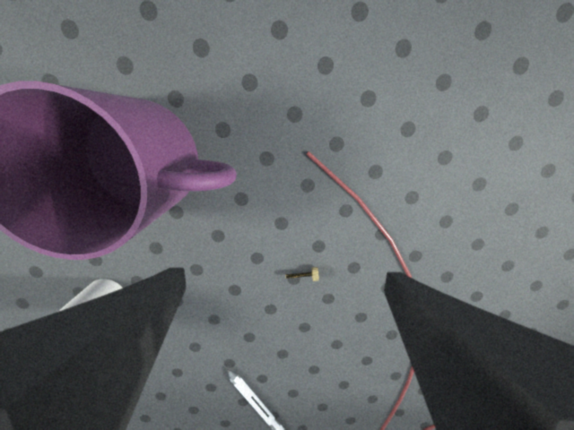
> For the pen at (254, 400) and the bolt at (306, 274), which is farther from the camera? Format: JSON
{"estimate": "pen"}
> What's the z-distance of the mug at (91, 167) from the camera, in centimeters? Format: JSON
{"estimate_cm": 21.1}
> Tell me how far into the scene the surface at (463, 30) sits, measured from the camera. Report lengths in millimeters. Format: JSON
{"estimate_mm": 190}
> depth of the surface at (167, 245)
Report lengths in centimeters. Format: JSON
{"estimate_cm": 23.8}
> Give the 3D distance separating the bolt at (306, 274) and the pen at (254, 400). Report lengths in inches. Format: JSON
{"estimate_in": 6.2}
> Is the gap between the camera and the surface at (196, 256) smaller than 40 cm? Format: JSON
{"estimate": true}
